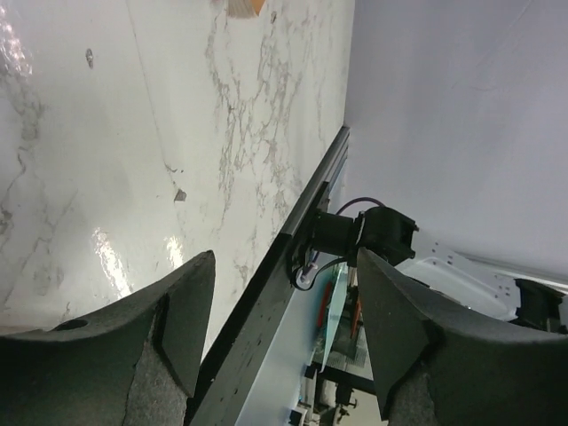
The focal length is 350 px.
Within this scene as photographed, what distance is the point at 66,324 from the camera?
76 mm

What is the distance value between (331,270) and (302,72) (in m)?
0.60

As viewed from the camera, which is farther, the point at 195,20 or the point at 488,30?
the point at 488,30

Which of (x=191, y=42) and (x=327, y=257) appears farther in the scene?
(x=327, y=257)

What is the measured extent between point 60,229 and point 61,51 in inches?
2.56

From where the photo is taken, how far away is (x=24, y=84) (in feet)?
0.36

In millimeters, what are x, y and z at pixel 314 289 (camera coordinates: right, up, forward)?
(53, -157, 725)

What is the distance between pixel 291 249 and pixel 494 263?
60.8 centimetres

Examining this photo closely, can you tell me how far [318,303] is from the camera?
802mm

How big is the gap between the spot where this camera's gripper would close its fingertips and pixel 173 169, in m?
0.09

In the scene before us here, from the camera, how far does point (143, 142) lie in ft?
0.55

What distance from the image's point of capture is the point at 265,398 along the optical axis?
51.1cm

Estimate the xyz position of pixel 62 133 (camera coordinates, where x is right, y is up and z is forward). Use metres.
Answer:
(-0.083, 0.030, 0.127)

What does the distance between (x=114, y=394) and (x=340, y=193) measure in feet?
2.46

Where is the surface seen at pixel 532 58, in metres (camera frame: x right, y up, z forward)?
(0.408, 0.263, 0.578)

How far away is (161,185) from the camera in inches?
7.36

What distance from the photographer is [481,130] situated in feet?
2.20

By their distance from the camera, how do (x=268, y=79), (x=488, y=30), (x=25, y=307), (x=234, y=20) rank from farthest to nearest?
(x=488, y=30), (x=268, y=79), (x=234, y=20), (x=25, y=307)

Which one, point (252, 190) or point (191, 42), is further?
point (252, 190)

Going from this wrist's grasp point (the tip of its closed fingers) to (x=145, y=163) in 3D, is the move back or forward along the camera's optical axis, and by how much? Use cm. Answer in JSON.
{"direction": "forward", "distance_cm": 2.3}

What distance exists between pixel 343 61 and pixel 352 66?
135 millimetres

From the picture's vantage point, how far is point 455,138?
697 mm

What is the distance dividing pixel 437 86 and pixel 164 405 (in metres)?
0.71

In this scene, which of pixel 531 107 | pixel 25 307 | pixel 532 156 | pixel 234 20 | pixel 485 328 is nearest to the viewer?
pixel 485 328

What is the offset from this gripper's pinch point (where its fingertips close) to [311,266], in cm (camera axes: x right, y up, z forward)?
(3.8, -6.5, 40.7)

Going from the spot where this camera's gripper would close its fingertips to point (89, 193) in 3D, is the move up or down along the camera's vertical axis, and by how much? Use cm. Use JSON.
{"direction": "up", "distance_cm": 2.7}

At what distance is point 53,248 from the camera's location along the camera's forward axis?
0.436 ft
